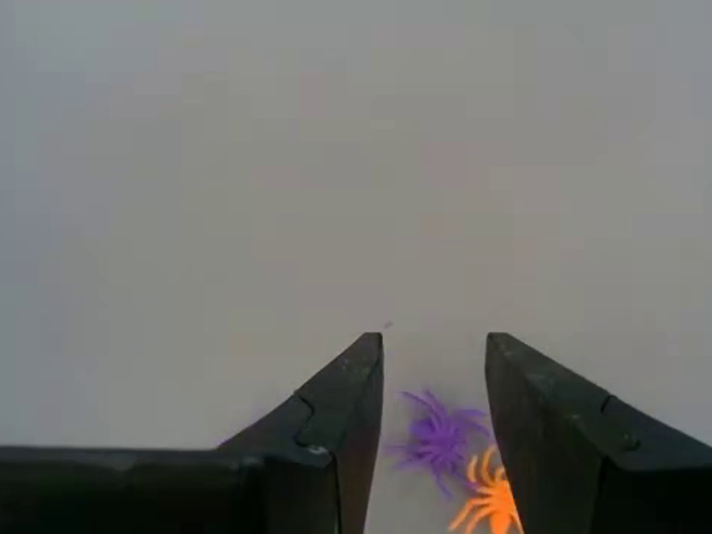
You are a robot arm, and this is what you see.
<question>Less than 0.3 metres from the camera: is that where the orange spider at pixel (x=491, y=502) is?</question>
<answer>yep</answer>
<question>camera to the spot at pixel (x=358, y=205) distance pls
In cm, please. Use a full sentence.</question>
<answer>Relative to the camera, the spot at pixel (x=358, y=205) sits at a depth of 17.9 centimetres.</answer>
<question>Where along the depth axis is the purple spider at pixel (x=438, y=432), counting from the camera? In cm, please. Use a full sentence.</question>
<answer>From the lens, the purple spider at pixel (x=438, y=432) is about 15.5 centimetres away.</answer>
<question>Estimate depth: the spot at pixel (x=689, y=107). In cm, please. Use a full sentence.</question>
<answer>From the viewpoint of this photo, the spot at pixel (x=689, y=107) is 17.1 centimetres away.</answer>
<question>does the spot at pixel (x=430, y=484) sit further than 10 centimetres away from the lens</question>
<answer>yep</answer>
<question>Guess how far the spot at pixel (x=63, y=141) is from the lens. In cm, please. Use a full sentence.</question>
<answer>Seen from the camera, the spot at pixel (x=63, y=141) lies at a depth of 20.4 centimetres.</answer>
